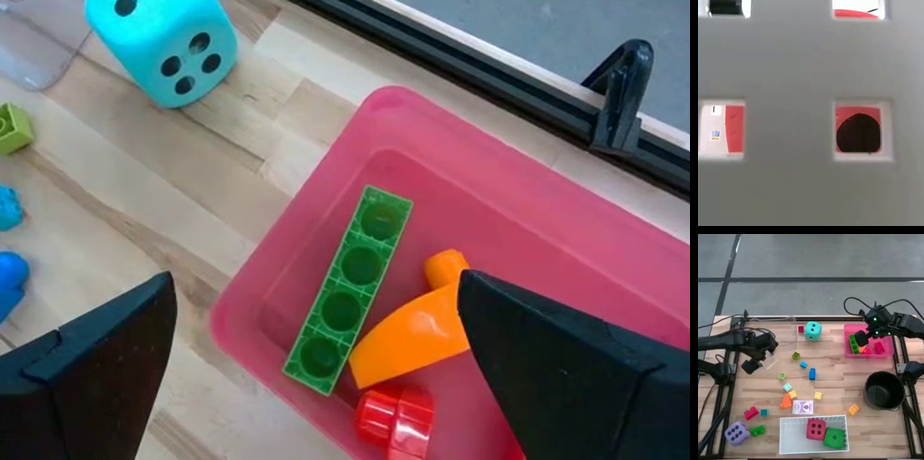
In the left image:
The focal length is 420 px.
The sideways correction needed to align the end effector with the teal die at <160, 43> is 9.5 centimeters to the left.
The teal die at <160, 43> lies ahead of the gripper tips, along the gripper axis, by 20.4 centimeters.
